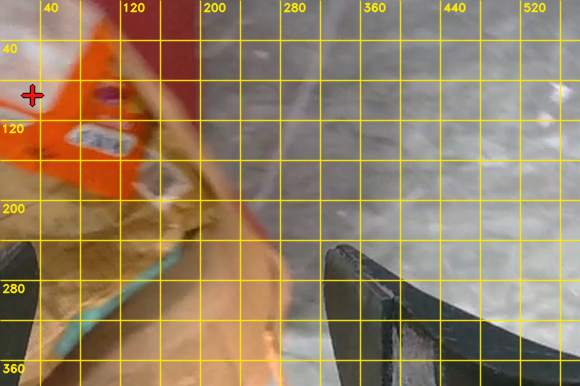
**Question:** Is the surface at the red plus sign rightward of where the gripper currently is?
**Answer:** No.

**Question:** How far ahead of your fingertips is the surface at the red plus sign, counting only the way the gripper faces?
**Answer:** Around 0.127 m to go.

